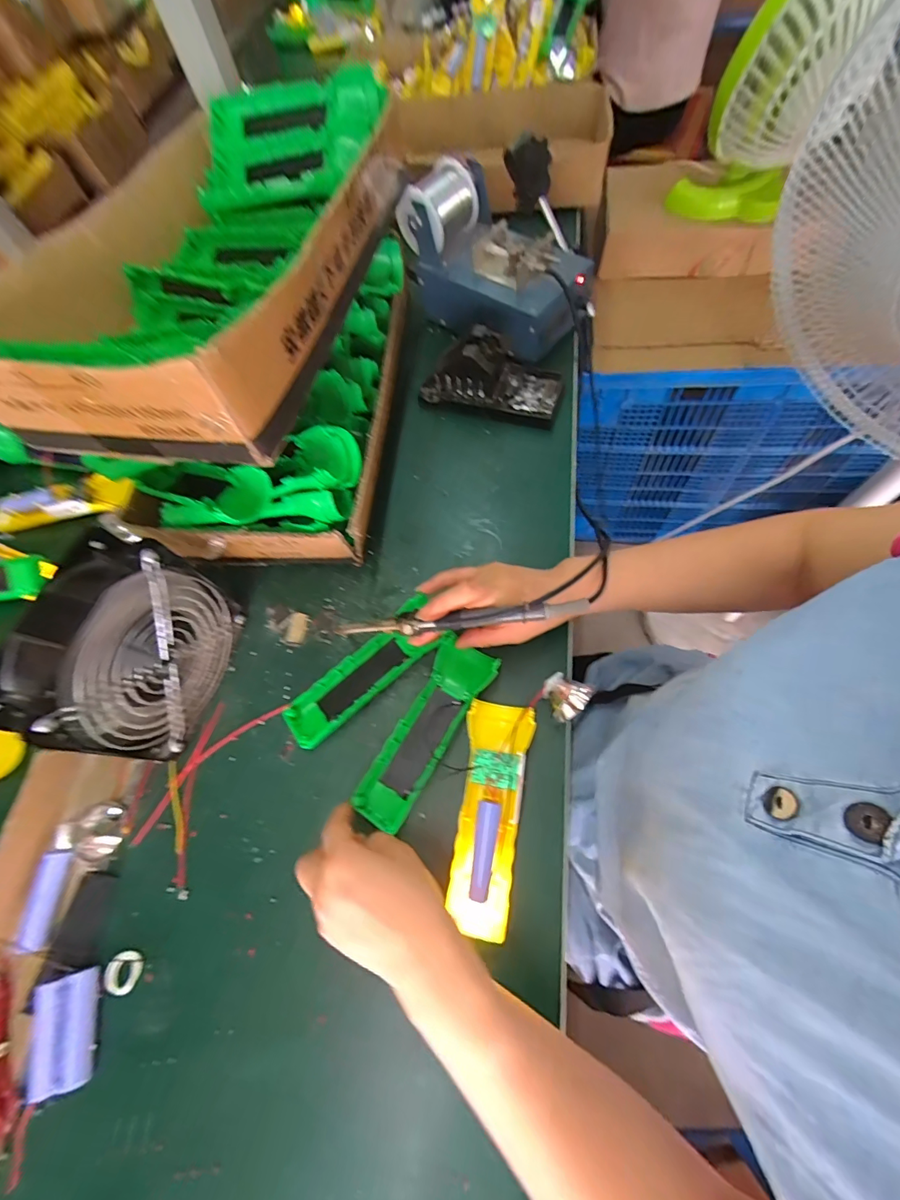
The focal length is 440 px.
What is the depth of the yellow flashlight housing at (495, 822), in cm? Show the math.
Edges: (503, 705), (472, 939)
Actual span ~ 18.2 cm
Span in the image = sqrt((503 - 472)**2 + (939 - 705)**2) = 236 px
Depth = focal length * actual span / span in the image = 440 * 18.2 / 236 = 33.9 cm
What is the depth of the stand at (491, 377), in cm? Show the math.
Edges: (423, 381), (558, 408)
Actual span ~ 15.6 cm
Span in the image = sqrt((558 - 423)**2 + (408 - 381)**2) = 138 px
Depth = focal length * actual span / span in the image = 440 * 15.6 / 138 = 49.7 cm
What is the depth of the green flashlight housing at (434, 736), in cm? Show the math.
Edges: (473, 651), (372, 827)
Actual span ~ 17.1 cm
Span in the image = sqrt((473 - 372)**2 + (827 - 651)**2) = 203 px
Depth = focal length * actual span / span in the image = 440 * 17.1 / 203 = 37.1 cm
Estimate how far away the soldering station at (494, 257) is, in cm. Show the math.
Edges: (401, 195), (568, 335)
Actual span ~ 25.2 cm
Span in the image = sqrt((568 - 401)**2 + (335 - 195)**2) = 218 px
Depth = focal length * actual span / span in the image = 440 * 25.2 / 218 = 50.9 cm
